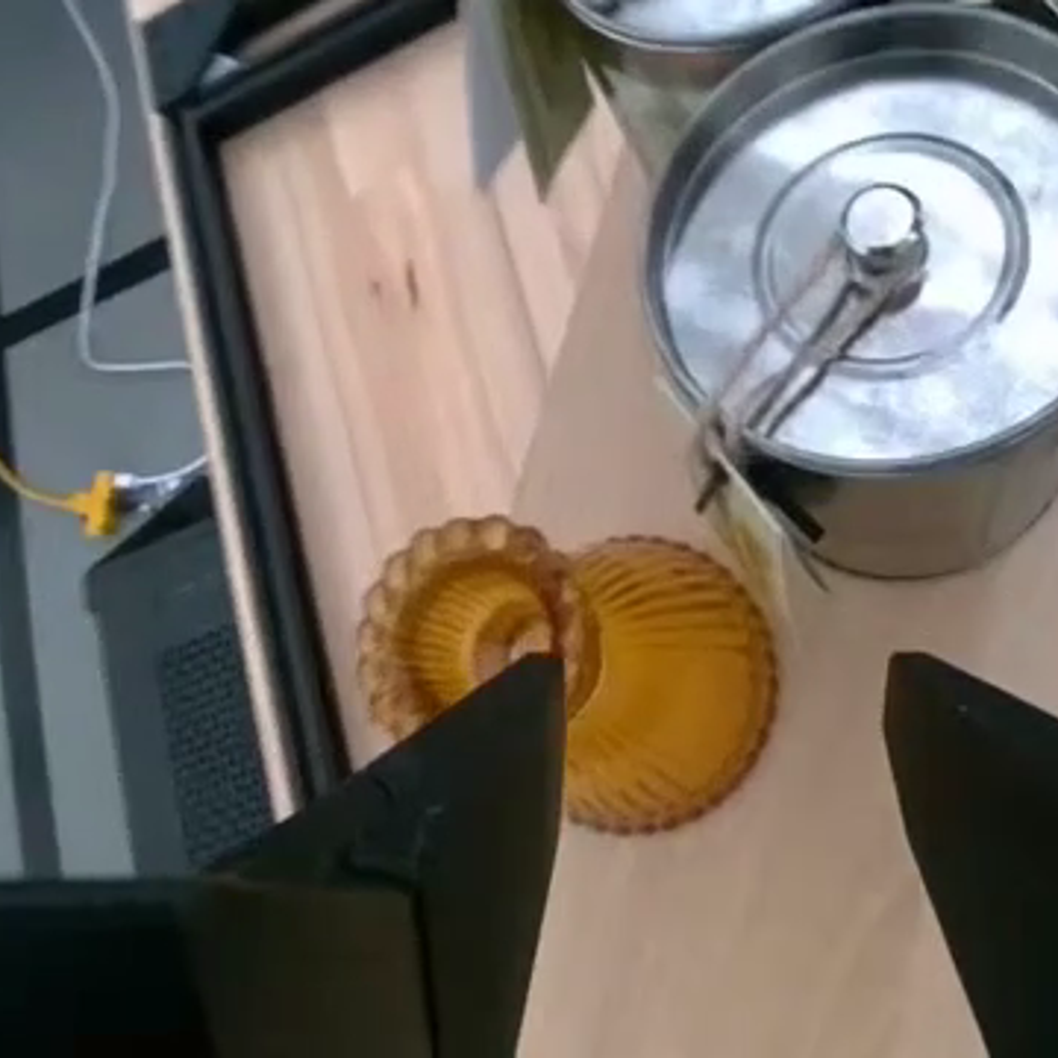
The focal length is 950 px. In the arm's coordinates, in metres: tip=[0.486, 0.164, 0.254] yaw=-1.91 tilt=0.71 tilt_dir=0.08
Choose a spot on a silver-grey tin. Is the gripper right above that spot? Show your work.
Silver-grey tin: at (936, 101)
Spot straight below the gripper: (860, 759)
Error right in the image ≈ 0.029 m
Error up in the image ≈ 0.093 m
Image right, in the arm's axes = (cos(yaw), sin(yaw)) = (cos(-1.91), sin(-1.91)) = (-0.333, -0.943)
Image up, in the arm's axes = (-sin(yaw), cos(yaw)) = (0.943, -0.333)
Move = error right · image right + error up · image up = 0.029 · (-0.333, -0.943) + 0.093 · (0.943, -0.333) = (0.078, -0.058) m
Goal = tip + move = (0.486, 0.164) + (0.078, -0.058) = (0.564, 0.106) m
Distance to move = √(0.078² + (-0.058)²) = 0.097 m
Lined up (within 0.02 m)? 0.097 ≥ 0.02, so no
